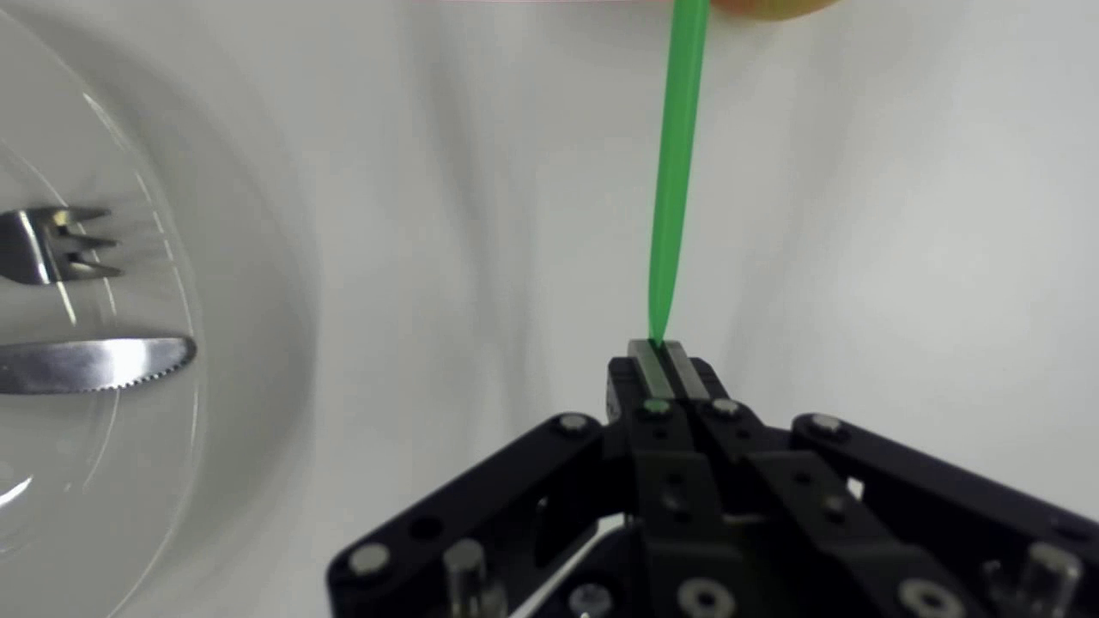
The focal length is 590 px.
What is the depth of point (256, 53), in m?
0.197
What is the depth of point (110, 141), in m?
0.183
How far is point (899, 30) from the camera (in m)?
0.206
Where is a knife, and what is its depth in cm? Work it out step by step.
Location: (63, 367)
Edge pixels: (96, 340), (99, 390)
Size in pixels = √((99 - 96)² + (390 - 340)²) = 50 px
Actual size ≈ 1.6 cm
Depth = focal length · actual size / size in pixels = 590 · 1.6 / 50 = 18.9 cm
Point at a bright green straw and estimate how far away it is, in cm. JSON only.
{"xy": [673, 181], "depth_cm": 15.4}
